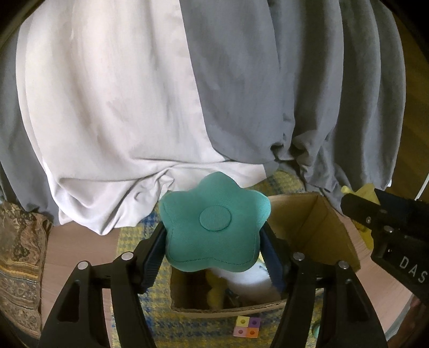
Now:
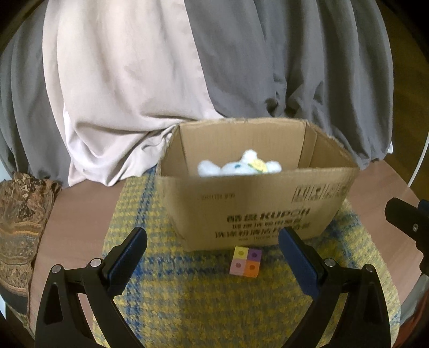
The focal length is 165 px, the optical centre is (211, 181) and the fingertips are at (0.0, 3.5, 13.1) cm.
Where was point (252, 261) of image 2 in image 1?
[252, 328]
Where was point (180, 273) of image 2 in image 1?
[189, 335]
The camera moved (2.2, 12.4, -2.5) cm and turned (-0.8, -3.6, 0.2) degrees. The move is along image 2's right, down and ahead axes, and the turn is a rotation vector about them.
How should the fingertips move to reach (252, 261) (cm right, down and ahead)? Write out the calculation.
Same point in image 1: (252, 328)
Lens distortion: too large to triangulate
Depth by eye ≈ 20.6 cm
Right of the camera ≈ 5.6 cm
Down from the camera ≈ 11.1 cm
Offset = (right, down, depth) - fingertips = (5.6, 11.1, 20.6) - (0.0, 3.5, 13.1) = (5.6, 7.6, 7.5) cm
Is that point where the fingertips would close? no
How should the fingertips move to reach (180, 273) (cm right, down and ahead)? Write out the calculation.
Same point in image 1: (189, 335)
Lens distortion: too large to triangulate
Depth by eye ≈ 21.6 cm
Right of the camera ≈ -4.7 cm
Down from the camera ≈ 13.7 cm
Offset = (right, down, depth) - fingertips = (-4.7, 13.7, 21.6) - (0.0, 3.5, 13.1) = (-4.7, 10.2, 8.5) cm
Is that point where the fingertips would close? no
